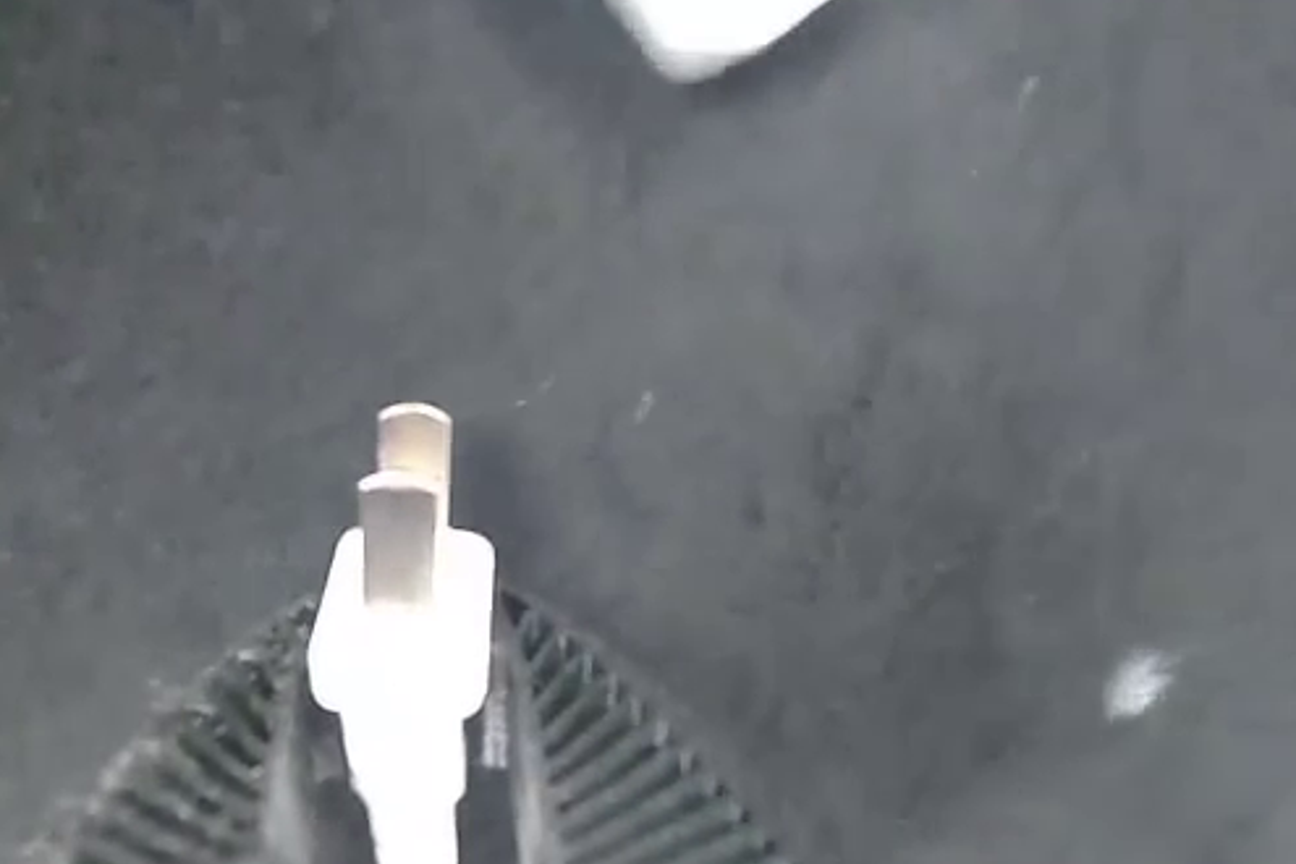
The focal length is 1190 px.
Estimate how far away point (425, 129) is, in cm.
11.4
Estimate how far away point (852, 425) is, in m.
0.128
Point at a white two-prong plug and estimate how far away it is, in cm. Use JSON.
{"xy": [391, 655], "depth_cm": 10.7}
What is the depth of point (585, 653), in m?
0.113
